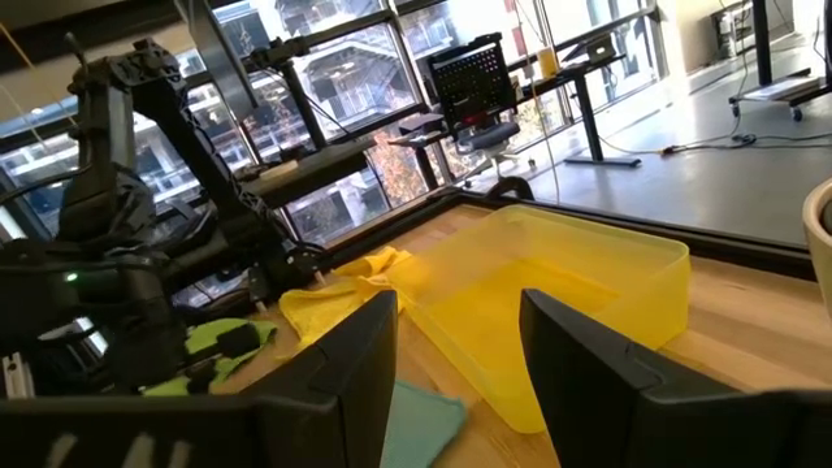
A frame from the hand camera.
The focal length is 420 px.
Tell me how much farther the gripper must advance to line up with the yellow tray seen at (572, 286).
29.1 cm ahead.

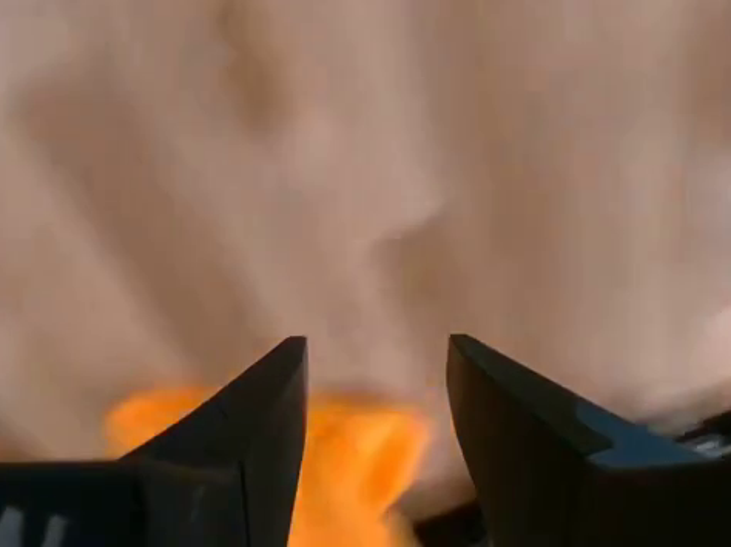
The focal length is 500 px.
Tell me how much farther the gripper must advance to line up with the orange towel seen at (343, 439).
11.3 cm ahead.

